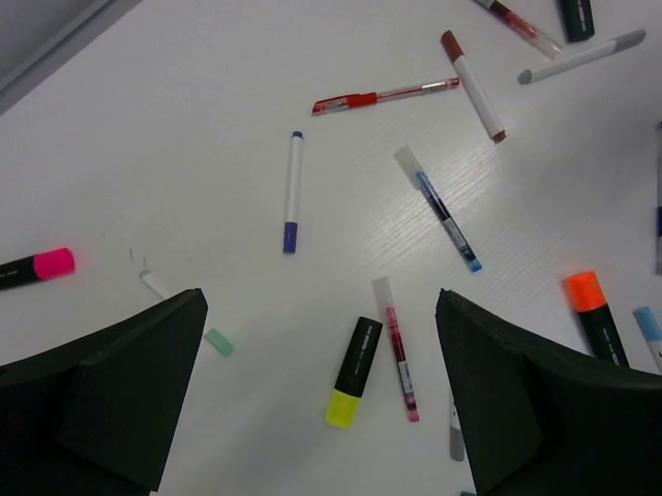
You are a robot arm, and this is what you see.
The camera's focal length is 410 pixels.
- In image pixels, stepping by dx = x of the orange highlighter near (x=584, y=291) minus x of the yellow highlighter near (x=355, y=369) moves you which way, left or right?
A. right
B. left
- A.
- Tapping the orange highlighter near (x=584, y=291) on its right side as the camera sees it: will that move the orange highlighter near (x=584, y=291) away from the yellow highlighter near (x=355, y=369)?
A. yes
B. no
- B.
